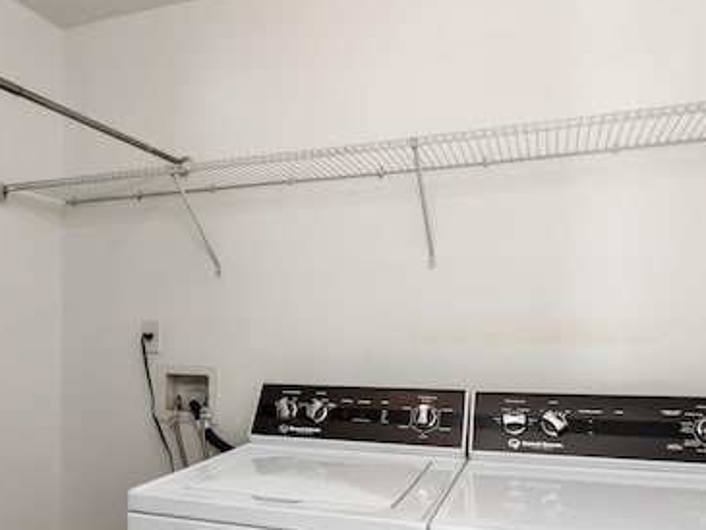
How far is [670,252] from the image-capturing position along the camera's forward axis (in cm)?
174

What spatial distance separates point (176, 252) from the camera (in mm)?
2289

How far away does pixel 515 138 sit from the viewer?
74.5 inches

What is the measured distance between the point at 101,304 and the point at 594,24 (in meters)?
2.14

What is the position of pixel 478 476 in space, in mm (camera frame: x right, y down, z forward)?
(325, 554, 1422)

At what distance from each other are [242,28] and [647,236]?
1.68 metres

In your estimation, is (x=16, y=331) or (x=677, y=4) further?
(x=16, y=331)

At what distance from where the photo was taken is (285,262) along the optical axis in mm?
2138

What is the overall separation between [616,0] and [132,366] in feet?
7.23

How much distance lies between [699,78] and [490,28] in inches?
25.9

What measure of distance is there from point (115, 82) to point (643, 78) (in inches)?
80.7

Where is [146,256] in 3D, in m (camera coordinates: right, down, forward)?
(-0.88, -0.03, 2.33)

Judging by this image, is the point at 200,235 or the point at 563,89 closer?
the point at 563,89

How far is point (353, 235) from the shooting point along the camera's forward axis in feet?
6.78

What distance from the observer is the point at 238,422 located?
83.6 inches

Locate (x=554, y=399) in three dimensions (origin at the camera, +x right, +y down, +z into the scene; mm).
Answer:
(576, 392, 1604)

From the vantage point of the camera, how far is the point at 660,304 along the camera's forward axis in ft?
5.68

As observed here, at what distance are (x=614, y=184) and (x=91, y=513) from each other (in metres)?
2.40

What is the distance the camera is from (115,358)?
2333 millimetres

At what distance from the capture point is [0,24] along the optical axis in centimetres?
227
